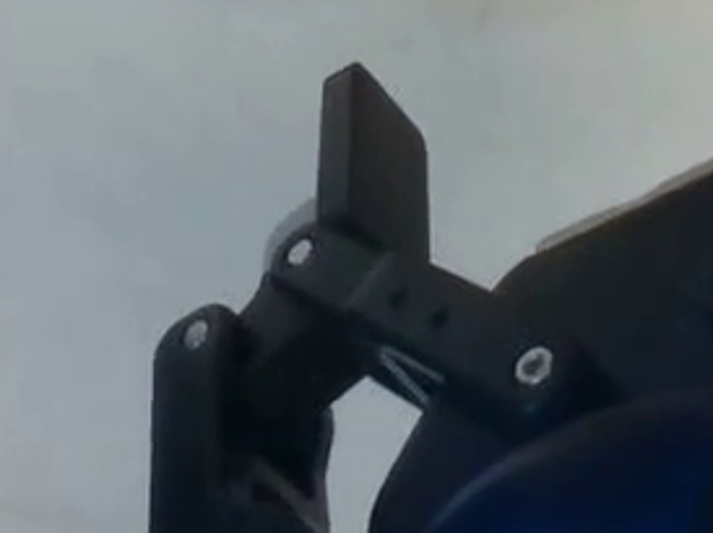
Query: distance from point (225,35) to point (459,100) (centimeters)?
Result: about 8.1 centimetres
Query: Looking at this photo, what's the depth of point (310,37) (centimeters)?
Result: about 51.6 centimetres
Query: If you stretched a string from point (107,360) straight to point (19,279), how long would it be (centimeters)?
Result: about 5.1 centimetres
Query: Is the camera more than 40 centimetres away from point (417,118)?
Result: yes
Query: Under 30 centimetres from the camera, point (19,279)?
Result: no
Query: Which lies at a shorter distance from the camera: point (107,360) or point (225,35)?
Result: point (225,35)
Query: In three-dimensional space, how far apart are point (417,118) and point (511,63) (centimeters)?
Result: about 4.0 centimetres
